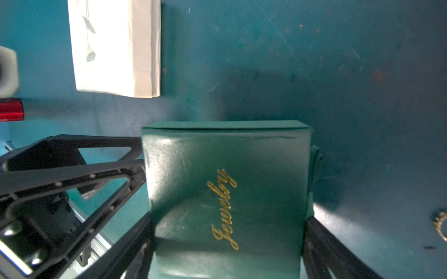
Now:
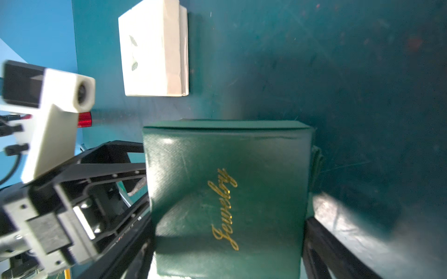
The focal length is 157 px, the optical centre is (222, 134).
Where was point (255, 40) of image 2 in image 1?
[238, 48]
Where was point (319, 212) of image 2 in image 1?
hidden
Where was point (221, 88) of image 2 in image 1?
[199, 93]
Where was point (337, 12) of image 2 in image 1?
[317, 35]
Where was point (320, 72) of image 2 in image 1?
[300, 91]
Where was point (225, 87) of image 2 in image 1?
[203, 93]
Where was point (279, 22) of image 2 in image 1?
[263, 34]
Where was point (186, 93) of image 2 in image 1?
[157, 95]
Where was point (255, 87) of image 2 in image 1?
[235, 97]
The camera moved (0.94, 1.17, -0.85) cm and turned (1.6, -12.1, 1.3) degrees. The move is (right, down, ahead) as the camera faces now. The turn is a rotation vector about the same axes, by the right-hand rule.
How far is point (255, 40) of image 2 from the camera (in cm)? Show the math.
Match in image 1: (238, 48)
Lens distortion: small, but non-square pixels can throw off triangulation
Depth ≈ 12.9 cm
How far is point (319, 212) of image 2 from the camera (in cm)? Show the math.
Match in image 1: hidden, so can't triangulate
Depth ≈ 11.6 cm
